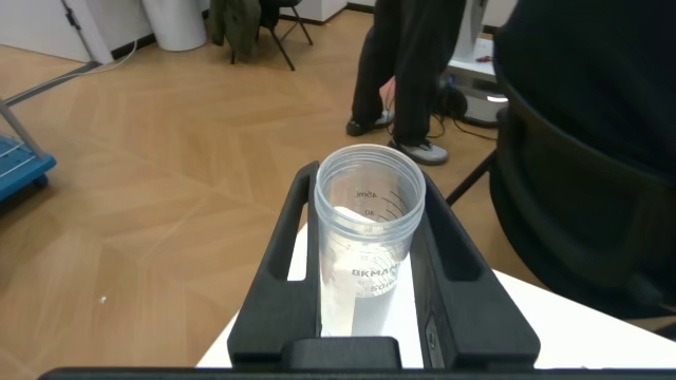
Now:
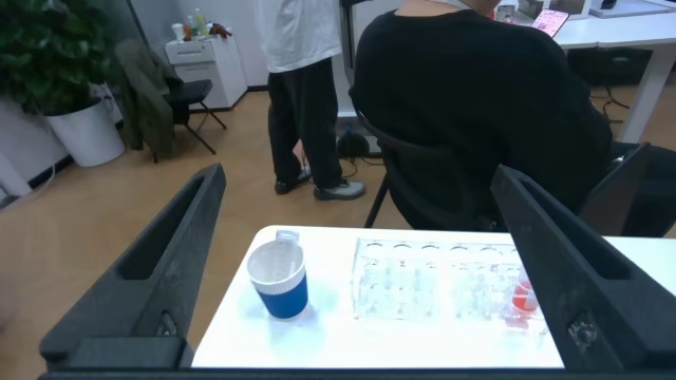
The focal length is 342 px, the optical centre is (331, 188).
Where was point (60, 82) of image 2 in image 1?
out of view
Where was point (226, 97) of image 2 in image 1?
[321, 9]
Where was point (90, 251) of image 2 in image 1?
[148, 139]
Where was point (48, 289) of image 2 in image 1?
[103, 166]
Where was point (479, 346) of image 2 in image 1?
out of view
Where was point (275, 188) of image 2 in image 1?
[346, 127]
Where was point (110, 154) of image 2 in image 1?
[191, 43]
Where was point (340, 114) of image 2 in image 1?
[447, 61]
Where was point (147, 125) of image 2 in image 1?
[231, 19]
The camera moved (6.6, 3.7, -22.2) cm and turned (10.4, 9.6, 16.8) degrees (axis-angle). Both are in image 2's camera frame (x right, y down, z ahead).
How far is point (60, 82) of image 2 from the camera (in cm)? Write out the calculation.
Match in image 1: out of view, so can't triangulate
Estimated depth ≈ 213.2 cm
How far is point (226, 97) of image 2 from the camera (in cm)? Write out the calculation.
Match in image 1: (321, 9)
Lens distortion: small
With the camera's turn undone = (321, 9) rotated by (-10.4, -9.6, -16.8) degrees = (225, 95)
Parallax in y = 95 - 97 = -2 px, too small to triangulate
Estimated depth ≈ 303.0 cm
